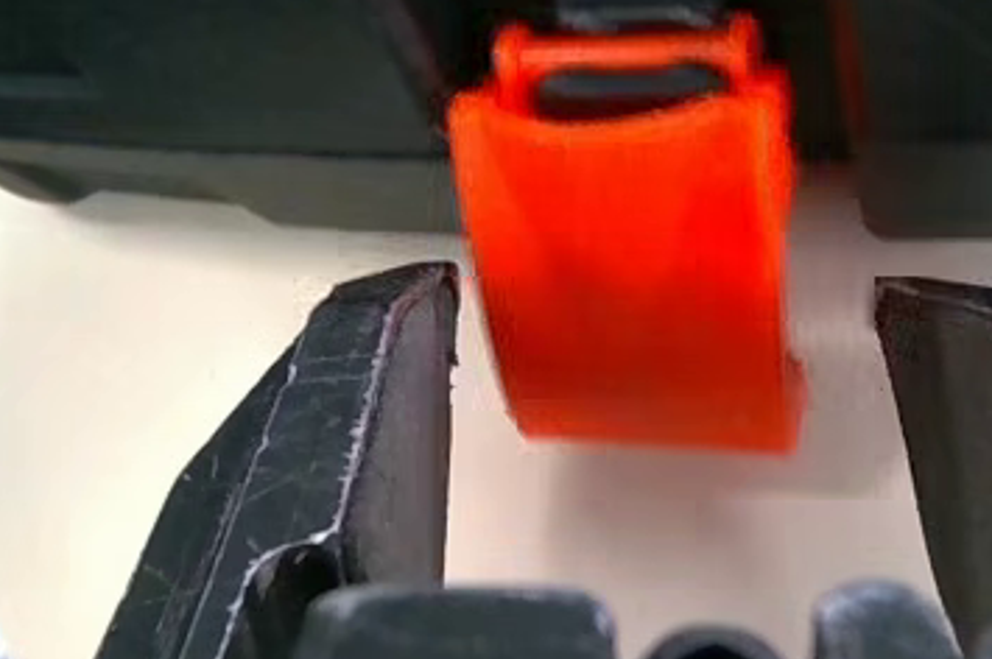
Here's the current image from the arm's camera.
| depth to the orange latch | 9.1 cm |
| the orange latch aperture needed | 2.7 cm |
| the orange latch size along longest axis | 3.9 cm |
